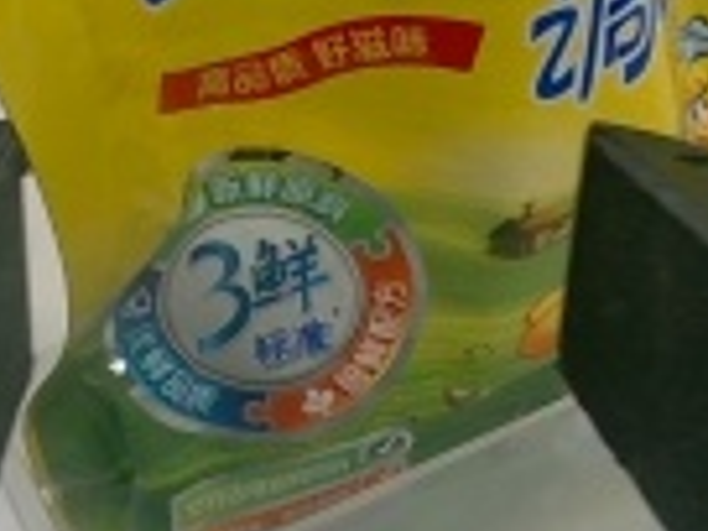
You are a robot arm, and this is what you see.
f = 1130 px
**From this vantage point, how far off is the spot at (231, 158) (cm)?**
Maybe 13.6 centimetres.

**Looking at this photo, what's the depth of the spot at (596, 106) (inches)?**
About 5.5 inches from the camera.

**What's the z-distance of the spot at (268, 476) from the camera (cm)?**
Close to 15.8 centimetres.

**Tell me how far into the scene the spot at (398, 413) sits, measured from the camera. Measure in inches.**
I'd estimate 6.3 inches.

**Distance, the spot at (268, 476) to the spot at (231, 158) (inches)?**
It comes to 1.9 inches.

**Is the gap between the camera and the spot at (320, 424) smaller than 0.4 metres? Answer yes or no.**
yes

